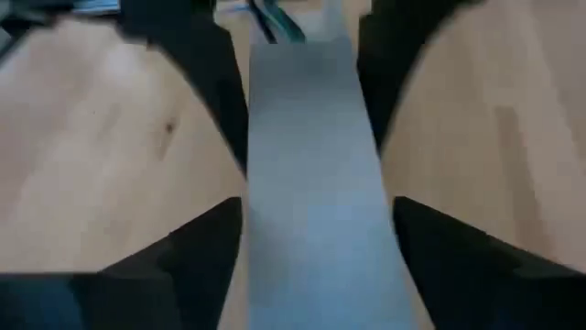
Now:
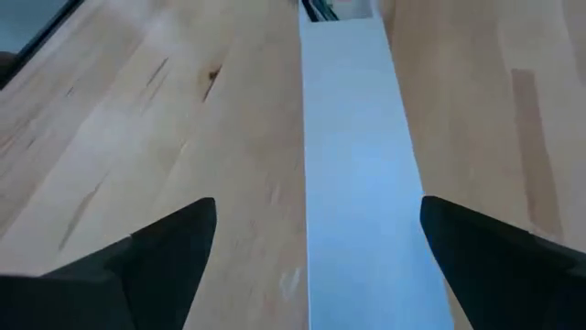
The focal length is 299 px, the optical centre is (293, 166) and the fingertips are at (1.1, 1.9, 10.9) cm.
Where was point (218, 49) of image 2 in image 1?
[173, 104]
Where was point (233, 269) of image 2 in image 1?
out of view
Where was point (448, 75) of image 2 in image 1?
[428, 115]
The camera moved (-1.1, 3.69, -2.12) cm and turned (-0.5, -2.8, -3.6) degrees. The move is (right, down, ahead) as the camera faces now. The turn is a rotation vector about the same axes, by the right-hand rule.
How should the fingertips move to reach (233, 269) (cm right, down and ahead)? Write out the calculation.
In image 1: out of view, so can't triangulate
Estimated depth: about 16.8 cm
Right of the camera = (x - centre x) * depth / focal length = (233 - 293) * 16.8 / 299 = -3.4 cm
Down from the camera = (y - centre y) * depth / focal length = (269 - 166) * 16.8 / 299 = 5.8 cm
From the fingertips = (right, down, depth) - fingertips = (-3.4, 5.8, 16.8) - (1.1, 1.9, 10.9) = (-4.5, 3.9, 5.9) cm
Between the fingers? no
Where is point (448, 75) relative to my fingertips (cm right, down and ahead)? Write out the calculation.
In image 1: (428, 115)
Lens distortion: small
Corrected for the turn = (428, 115) rotated by (0.5, 2.8, 3.6) degrees = (449, 120)
Shift in y = 120 - 75 = 45 px
Pixels from centre = 120 - 166 = -46 px
Depth = (focal length * move down - pixels from centre * move ahead) / shift = (299 * 3.69 - (-46) * (-2.12)) / 45 = (1103.31 - 97.52) / 45 = 1005.79 / 45 = 22.4 cm
Right of the camera = (x - centre x) * depth / focal length = (448 - 293) * 22.4 / 299 = 11.6 cm
Down from the camera = (y - centre y) * depth / focal length = (75 - 166) * 22.4 / 299 = -6.8 cm
From the fingertips = (right, down, depth) - fingertips = (11.6, -6.8, 22.4) - (1.1, 1.9, 10.9) = (10.5, -8.7, 11.5) cm
Between the fingers? no
